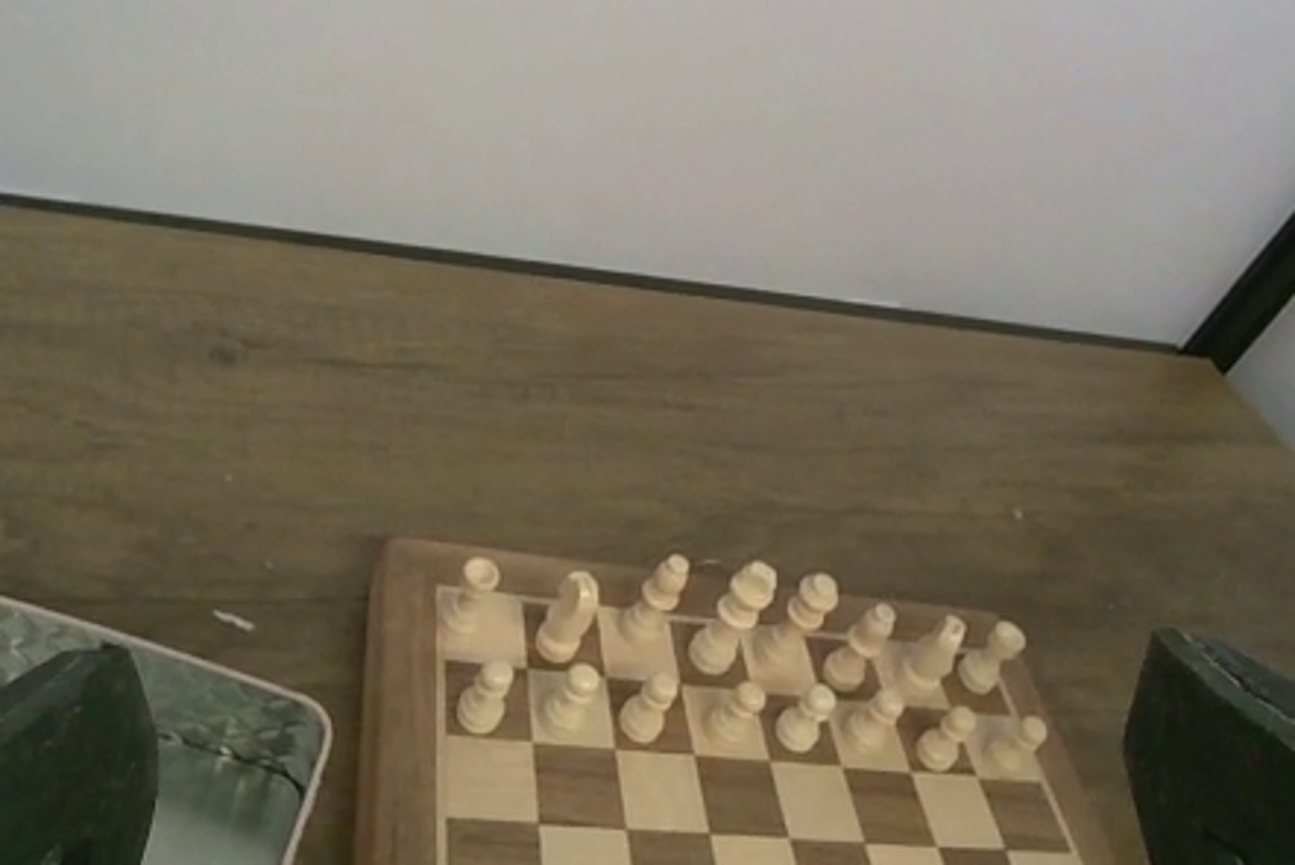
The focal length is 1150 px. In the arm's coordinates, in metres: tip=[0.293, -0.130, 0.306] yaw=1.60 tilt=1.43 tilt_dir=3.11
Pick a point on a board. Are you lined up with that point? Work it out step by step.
Board: at (528, 854)
Going straight down, the gripper lands: below the picture
Error right in the picture ≈ 0.061 m
Error up in the picture ≈ 0.143 m
Picture right, in the arm's axes = (cos(yaw), sin(yaw)) = (cos(1.60), sin(1.60)) = (-0.029, 1.000)
Picture up, in the arm's axes = (-sin(yaw), cos(yaw)) = (-1.000, -0.029)
Move = error right * picture right + error up * picture up = 0.061 * (-0.029, 1.000) + 0.143 * (-1.000, -0.029) = (-0.145, 0.057) m
Goal = tip + move = (0.293, -0.130) + (-0.145, 0.057) = (0.148, -0.073) m
Distance to move = sqrt((-0.145)^2 + 0.057^2) = 0.156 m
Lined up (within 0.02 m)? 0.156 >= 0.02, so no
